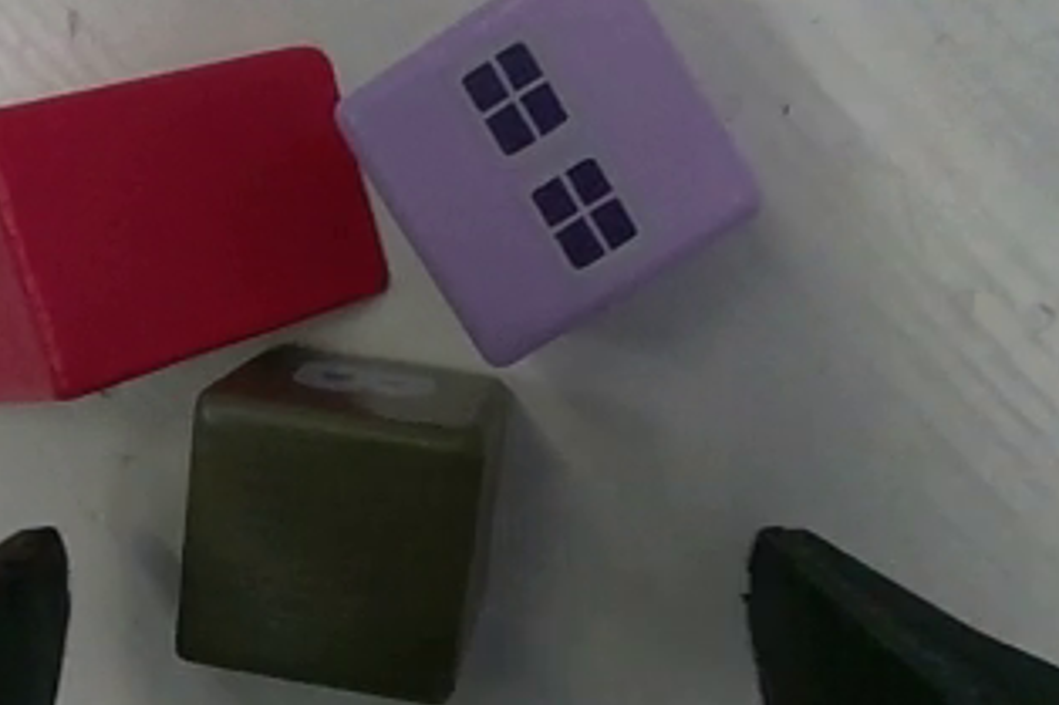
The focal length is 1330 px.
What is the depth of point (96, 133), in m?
0.135
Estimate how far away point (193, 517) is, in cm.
13.3
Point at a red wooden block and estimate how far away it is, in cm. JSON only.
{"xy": [136, 234], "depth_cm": 13.7}
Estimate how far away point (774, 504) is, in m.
0.153
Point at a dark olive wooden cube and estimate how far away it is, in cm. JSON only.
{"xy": [345, 527], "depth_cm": 13.1}
